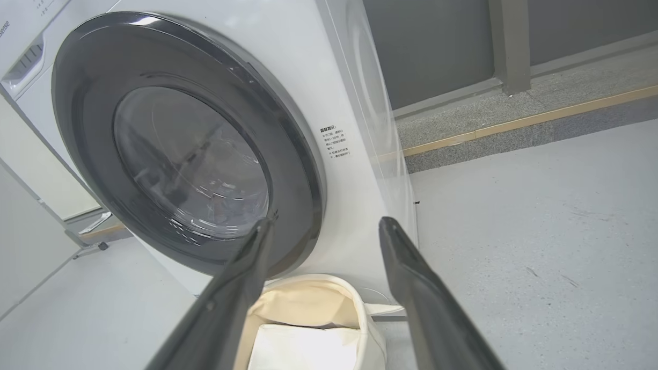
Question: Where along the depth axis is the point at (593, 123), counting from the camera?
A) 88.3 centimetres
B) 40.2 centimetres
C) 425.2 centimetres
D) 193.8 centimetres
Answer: A

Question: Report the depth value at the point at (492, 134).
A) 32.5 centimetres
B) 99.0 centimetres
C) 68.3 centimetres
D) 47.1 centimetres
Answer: B

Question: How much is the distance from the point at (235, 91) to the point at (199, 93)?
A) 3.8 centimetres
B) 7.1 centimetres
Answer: B

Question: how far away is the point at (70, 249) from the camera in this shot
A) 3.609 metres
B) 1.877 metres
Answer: B

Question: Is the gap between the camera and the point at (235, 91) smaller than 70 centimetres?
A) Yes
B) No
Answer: A

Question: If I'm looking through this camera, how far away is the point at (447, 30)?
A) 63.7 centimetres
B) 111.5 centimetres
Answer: B

